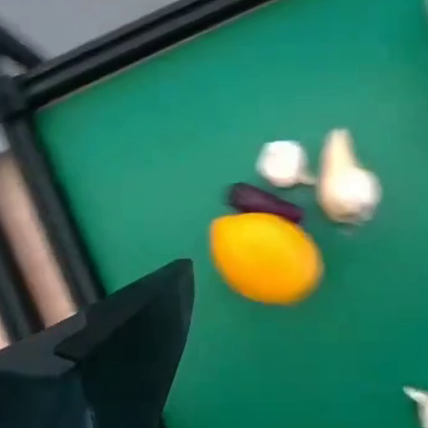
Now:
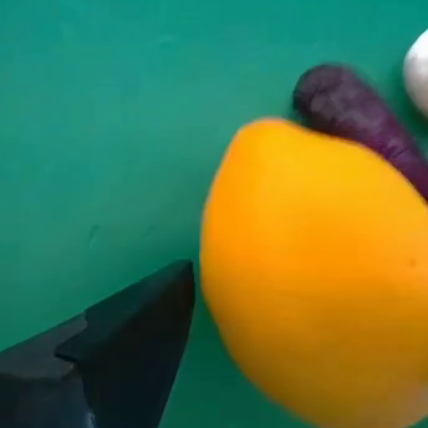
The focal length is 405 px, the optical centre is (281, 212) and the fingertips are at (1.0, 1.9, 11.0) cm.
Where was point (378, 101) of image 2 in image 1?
[258, 190]
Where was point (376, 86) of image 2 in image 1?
[255, 184]
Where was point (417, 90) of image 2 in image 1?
[269, 179]
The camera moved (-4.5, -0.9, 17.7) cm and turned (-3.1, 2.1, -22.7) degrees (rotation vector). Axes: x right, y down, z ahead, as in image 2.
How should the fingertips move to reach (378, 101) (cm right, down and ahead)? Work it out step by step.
Match in image 1: (258, 190)
Lens distortion: small
With the camera's turn undone = (258, 190) rotated by (3.1, -2.1, 22.7) degrees = (258, 158)
Shift in x = 258 - 378 = -120 px
Pixels from centre = 258 - 281 = -23 px
Depth = (focal length · move right - pixels from centre · move ahead) / shift = (405 · (-4.5) - (-23) · 17.7) / (-120) = (-1822.5 - (-407.1)) / (-120) = -1415.4 / (-120) = 11.8 cm
Right of the camera = (x - centre x) · depth / focal length = (378 - 281) · 11.8 / 405 = 2.8 cm
Down from the camera = (y - centre y) · depth / focal length = (101 - 212) · 11.8 / 405 = -3.2 cm
From the fingertips = (right, down, depth) - fingertips = (2.8, -3.2, 11.8) - (1.0, 1.9, 11.0) = (1.8, -5.1, 0.8) cm
Would closing now pinch that exact spot? no
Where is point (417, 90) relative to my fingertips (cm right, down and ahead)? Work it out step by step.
Match in image 1: (269, 179)
Lens distortion: small
With the camera's turn undone = (269, 179) rotated by (3.1, -2.1, 22.7) degrees = (272, 152)
Shift in x = 272 - 417 = -145 px
Pixels from centre = 272 - 281 = -9 px
Depth = (focal length · move right - pixels from centre · move ahead) / shift = (405 · (-4.5) - (-9) · 17.7) / (-145) = (-1822.5 - (-159.3)) / (-145) = -1663.2 / (-145) = 11.5 cm
Right of the camera = (x - centre x) · depth / focal length = (417 - 281) · 11.5 / 405 = 3.9 cm
Down from the camera = (y - centre y) · depth / focal length = (90 - 212) · 11.5 / 405 = -3.5 cm
From the fingertips = (right, down, depth) - fingertips = (3.9, -3.5, 11.5) - (1.0, 1.9, 11.0) = (2.9, -5.4, 0.5) cm
Would closing now pinch that exact spot? no
